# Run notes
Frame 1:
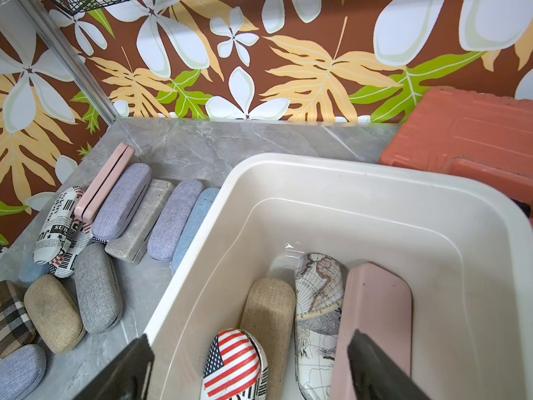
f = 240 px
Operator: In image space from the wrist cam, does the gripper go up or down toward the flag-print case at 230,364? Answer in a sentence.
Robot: Nudge it down.
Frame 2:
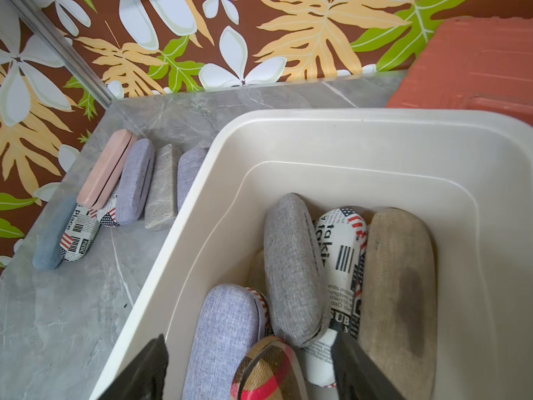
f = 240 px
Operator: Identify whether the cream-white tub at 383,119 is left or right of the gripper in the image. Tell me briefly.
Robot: Looks like right.
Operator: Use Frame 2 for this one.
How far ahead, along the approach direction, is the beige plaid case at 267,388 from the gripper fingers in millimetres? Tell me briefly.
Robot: The beige plaid case at 267,388: 35 mm.
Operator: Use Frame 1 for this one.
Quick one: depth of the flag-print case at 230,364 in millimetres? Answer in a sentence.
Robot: I'd estimate 223 mm.
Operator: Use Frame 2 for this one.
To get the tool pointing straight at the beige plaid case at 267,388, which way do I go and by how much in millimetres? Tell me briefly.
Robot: Roughly 16 mm right and 83 mm down.
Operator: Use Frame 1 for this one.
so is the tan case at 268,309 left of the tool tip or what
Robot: no
